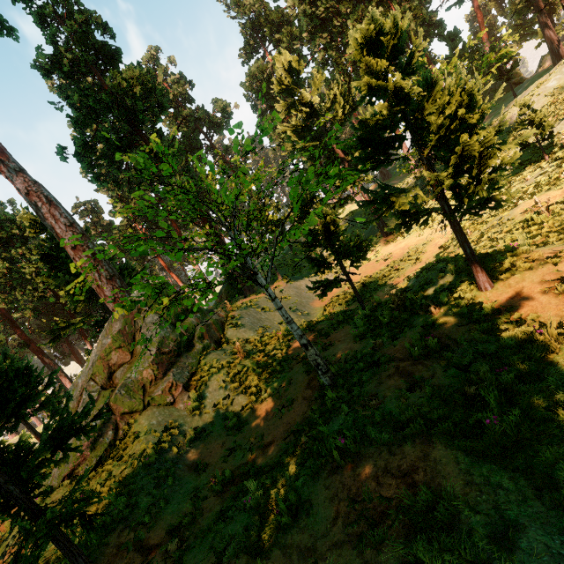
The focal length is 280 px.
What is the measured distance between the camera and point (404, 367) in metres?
5.89

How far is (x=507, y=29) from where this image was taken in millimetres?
53000

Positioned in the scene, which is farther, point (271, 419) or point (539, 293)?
point (271, 419)

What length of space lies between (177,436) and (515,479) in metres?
8.73

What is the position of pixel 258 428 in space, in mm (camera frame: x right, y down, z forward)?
(-673, 4232, 8133)

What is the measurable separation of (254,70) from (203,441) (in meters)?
42.9

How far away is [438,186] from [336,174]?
6.70 ft

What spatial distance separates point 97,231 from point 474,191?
195 feet

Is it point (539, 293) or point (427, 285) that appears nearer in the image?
point (539, 293)

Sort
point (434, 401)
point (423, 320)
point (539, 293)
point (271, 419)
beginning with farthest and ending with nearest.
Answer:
point (271, 419) → point (423, 320) → point (539, 293) → point (434, 401)

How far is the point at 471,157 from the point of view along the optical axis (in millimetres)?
4887

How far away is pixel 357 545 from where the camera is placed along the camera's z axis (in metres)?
3.43

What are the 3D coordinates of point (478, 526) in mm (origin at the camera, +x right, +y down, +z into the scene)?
(1914, 2376, 2740)

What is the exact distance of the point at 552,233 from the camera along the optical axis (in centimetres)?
818

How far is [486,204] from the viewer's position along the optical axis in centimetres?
641

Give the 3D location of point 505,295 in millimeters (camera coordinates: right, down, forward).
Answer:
(4920, 301, 6211)

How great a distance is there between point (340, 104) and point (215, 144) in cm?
6364

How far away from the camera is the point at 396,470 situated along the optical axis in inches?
154

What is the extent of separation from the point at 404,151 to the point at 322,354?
30857 millimetres

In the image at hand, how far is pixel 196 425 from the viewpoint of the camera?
9.42 m

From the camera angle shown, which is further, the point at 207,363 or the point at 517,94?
the point at 517,94

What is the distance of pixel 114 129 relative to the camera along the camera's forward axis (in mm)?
26031

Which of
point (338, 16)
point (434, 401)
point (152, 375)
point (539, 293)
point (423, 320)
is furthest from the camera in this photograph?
point (338, 16)
